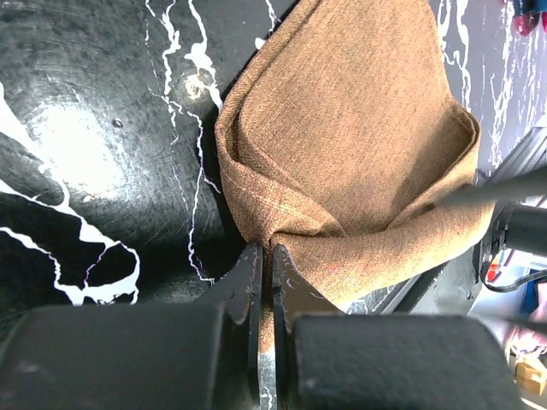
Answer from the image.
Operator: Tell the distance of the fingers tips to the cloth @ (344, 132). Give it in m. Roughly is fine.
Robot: 0.08
